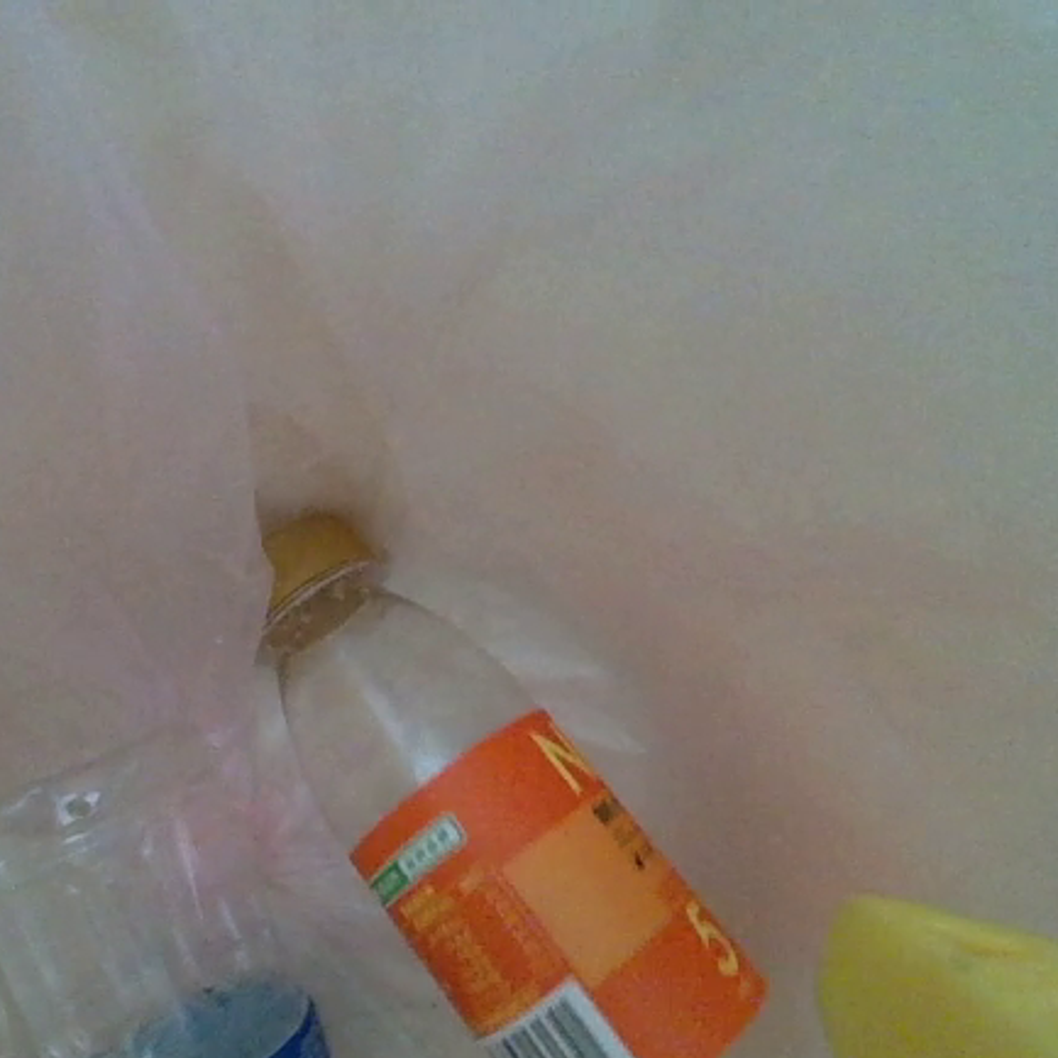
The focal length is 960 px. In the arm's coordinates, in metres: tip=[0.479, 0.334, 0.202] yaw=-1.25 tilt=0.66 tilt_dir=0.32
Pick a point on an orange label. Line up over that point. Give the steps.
Orange label: pixel (536, 907)
Going straight down, the gripper lands at: (392, 842)
Error right in the picture: about 0.031 m
Error up in the picture: about -0.014 m
Picture right, in the arm's axes = (cos(yaw), sin(yaw)) = (cos(-1.25), sin(-1.25)) = (0.315, -0.949)
Picture up, in the arm's axes = (-sin(yaw), cos(yaw)) = (0.949, 0.315)
Move = error right * picture right + error up * picture up = 0.031 * (0.315, -0.949) + (-0.014) * (0.949, 0.315) = (-0.004, -0.034) m
Goal = tip + move = (0.479, 0.334) + (-0.004, -0.034) = (0.475, 0.300) m
Distance to move = sqrt((-0.004)^2 + (-0.034)^2) = 0.034 m
Already lined up (within 0.02 m)? 0.034 >= 0.02, so no
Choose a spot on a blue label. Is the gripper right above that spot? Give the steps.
Blue label: pixel (164, 1027)
Going straight down, the gripper lands at: (392, 842)
Error right in the picture: about -0.056 m
Error up in the picture: about -0.045 m
Picture right, in the arm's axes = (cos(yaw), sin(yaw)) = (cos(-1.25), sin(-1.25)) = (0.315, -0.949)
Picture up, in the arm's axes = (-sin(yaw), cos(yaw)) = (0.949, 0.315)
Move = error right * picture right + error up * picture up = -0.056 * (0.315, -0.949) + (-0.045) * (0.949, 0.315) = (-0.060, 0.039) m
Goal = tip + move = (0.479, 0.334) + (-0.060, 0.039) = (0.419, 0.373) m
Distance to move = sqrt((-0.060)^2 + 0.039^2) = 0.072 m
Lined up (within 0.02 m)? 0.072 >= 0.02, so no
